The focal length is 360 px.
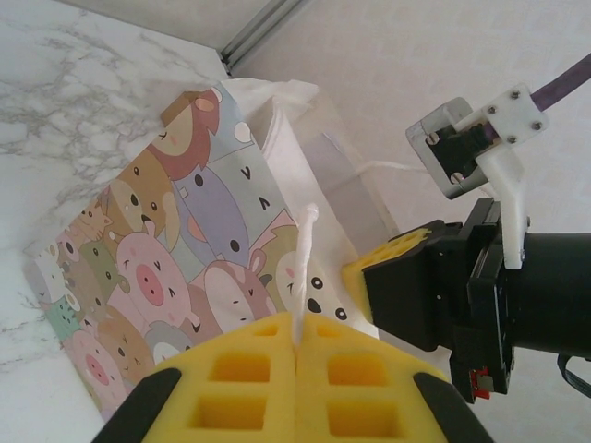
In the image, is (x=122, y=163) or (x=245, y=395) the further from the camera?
(x=122, y=163)

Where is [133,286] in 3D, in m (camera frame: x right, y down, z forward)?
(-0.100, 0.042, 0.225)

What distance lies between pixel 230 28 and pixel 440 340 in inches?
26.70

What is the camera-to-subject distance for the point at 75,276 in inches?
10.23

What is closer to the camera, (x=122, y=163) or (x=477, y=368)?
(x=477, y=368)

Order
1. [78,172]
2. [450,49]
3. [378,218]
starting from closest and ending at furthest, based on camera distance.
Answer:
1. [378,218]
2. [78,172]
3. [450,49]

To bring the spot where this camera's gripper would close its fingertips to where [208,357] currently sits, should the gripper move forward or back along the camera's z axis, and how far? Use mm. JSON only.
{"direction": "back", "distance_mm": 27}

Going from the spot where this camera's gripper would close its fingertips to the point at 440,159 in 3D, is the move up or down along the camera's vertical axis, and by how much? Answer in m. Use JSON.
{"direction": "up", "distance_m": 0.057}

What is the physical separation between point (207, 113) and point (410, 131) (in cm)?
9.2

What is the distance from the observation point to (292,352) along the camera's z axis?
0.07 meters

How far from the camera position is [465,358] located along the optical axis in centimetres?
15.7

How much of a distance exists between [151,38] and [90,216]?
43.8cm

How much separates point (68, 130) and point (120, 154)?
5.7 cm

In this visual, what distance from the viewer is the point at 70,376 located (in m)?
0.30

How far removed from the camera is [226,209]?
0.17m

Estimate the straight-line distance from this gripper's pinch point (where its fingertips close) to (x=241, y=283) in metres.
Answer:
0.09

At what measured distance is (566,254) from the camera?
154 millimetres

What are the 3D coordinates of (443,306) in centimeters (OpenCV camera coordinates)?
(7.6, 4.4, 18.2)

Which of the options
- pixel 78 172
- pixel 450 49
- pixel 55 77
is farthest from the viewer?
pixel 450 49

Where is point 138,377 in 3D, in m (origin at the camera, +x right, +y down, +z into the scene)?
(-0.111, 0.112, 0.254)

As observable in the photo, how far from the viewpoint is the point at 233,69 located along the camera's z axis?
74.8 cm

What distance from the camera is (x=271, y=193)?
158mm

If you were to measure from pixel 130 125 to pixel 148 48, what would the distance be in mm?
161

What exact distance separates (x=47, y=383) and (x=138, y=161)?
8.67 inches

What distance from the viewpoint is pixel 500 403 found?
59.5 cm

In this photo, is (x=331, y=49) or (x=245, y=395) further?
(x=331, y=49)

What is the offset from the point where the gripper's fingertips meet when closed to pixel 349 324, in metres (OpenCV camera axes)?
(0.023, 0.016, 0.063)
